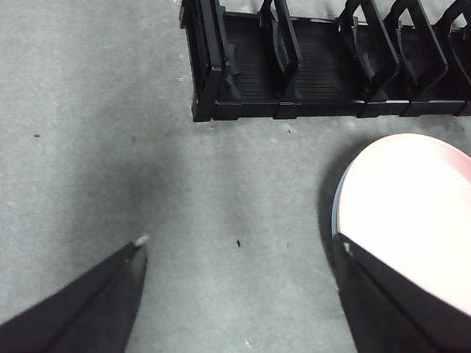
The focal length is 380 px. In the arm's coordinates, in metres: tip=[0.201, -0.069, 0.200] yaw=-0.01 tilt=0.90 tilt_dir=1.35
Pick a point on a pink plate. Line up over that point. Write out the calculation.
Pink plate: at (421, 207)
Going straight down, the gripper lands at: (179, 315)
Gap right in the image ≈ 0.228 m
Gap up in the image ≈ 0.102 m
Image right, in the arm's axes = (cos(yaw), sin(yaw)) = (cos(-0.01), sin(-0.01)) = (1.000, -0.010)
Image up, in the arm's axes = (-sin(yaw), cos(yaw)) = (0.010, 1.000)
Move = gap right * image right + gap up * image up = 0.228 * (1.000, -0.010) + 0.102 * (0.010, 1.000) = (0.229, 0.100) m
Goal = tip + move = (0.201, -0.069) + (0.229, 0.100) = (0.430, 0.031) m
Distance to move = sqrt(0.229^2 + 0.100^2) = 0.250 m
Lined up to begin with (within 0.02 m)? 0.250 >= 0.02, so no
